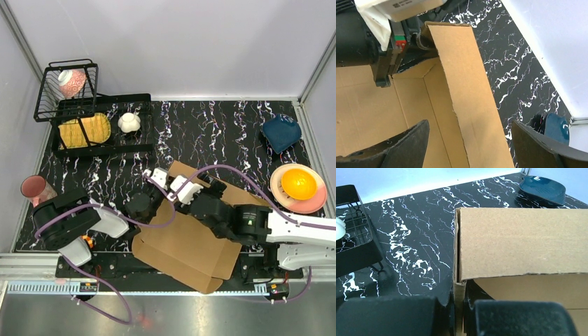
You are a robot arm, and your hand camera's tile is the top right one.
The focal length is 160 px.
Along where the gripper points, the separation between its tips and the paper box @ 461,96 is 3.6 cm.
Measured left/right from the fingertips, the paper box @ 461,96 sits 0.9 cm to the left.
